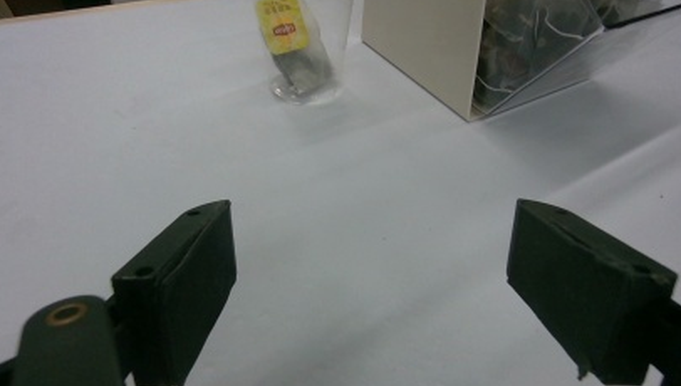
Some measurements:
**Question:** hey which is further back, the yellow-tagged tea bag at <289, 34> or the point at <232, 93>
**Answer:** The point at <232, 93>.

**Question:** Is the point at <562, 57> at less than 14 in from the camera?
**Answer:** Yep.

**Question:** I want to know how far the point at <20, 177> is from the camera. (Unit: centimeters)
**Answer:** 18.3 cm.

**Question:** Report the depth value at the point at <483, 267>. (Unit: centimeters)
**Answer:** 16.1 cm.

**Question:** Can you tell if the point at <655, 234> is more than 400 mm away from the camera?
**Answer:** Nope.

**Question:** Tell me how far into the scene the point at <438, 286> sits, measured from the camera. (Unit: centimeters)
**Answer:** 15.5 cm.

